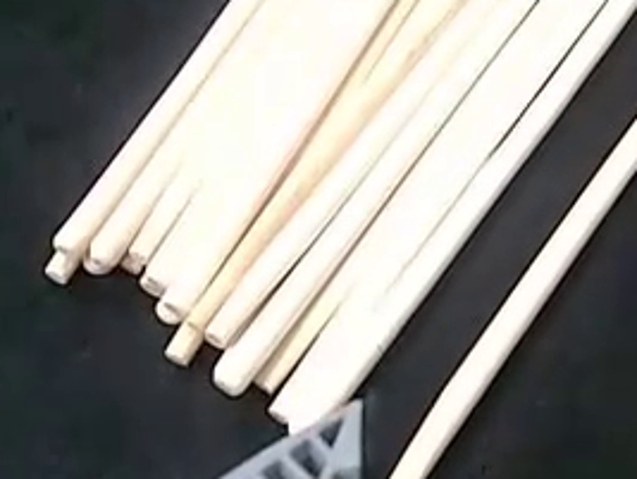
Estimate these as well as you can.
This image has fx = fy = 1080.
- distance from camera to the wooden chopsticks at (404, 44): 0.215 m
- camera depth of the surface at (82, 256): 0.199 m
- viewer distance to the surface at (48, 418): 0.187 m
